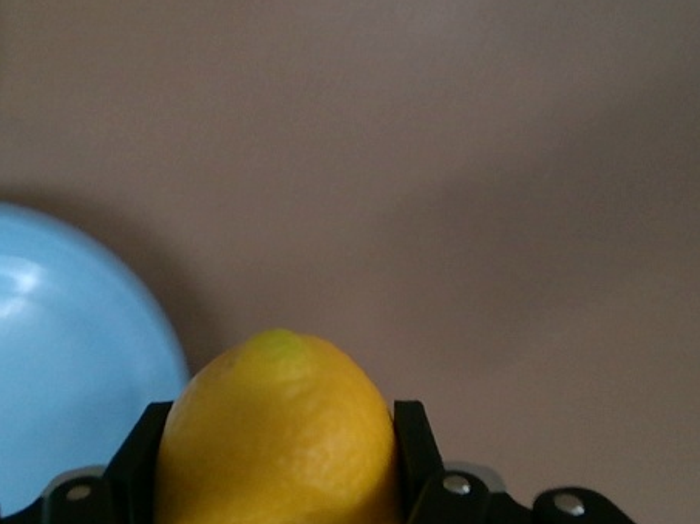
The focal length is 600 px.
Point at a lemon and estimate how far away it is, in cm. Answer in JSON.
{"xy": [277, 478], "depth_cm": 11.7}
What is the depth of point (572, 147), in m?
0.29
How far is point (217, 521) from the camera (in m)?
0.12
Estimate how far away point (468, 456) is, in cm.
30.6
